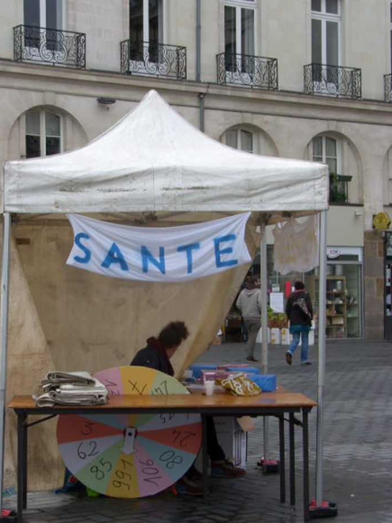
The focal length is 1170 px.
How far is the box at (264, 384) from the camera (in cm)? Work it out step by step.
Edge pixels: (248, 377), (276, 377)
Physical size ≈ 20.8 cm
Size in pixels = 276 - 248 = 28 px
Depth = focal length * physical size / size in pixels = 1170 * 20.8 / 28 = 869.1 cm
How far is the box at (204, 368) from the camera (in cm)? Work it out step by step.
Edge pixels: (190, 368), (216, 368)
Physical size ≈ 22.0 cm
Size in pixels = 216 - 190 = 26 px
Depth = focal length * physical size / size in pixels = 1170 * 22.0 / 26 = 990.0 cm
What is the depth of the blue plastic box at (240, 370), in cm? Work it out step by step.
Edge pixels: (225, 370), (259, 370)
Physical size ≈ 26.9 cm
Size in pixels = 259 - 225 = 34 px
Depth = focal length * physical size / size in pixels = 1170 * 26.9 / 34 = 925.7 cm
